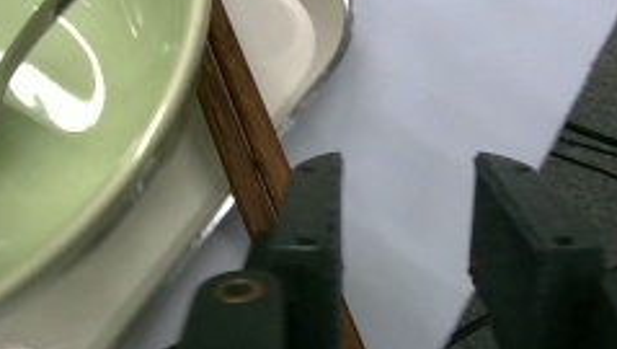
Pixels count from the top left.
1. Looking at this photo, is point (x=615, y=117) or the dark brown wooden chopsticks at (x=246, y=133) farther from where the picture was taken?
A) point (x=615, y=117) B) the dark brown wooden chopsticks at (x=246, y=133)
A
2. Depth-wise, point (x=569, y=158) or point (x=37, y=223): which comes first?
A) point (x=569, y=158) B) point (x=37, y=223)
B
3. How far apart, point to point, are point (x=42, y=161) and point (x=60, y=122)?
0.4 inches.
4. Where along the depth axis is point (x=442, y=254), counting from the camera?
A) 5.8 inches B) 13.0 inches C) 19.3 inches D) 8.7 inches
A
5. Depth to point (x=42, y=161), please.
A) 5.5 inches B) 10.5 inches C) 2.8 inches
A
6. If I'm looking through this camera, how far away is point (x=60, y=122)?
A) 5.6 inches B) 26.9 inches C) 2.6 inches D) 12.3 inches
A
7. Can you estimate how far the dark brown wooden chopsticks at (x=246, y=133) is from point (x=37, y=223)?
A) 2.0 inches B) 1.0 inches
A
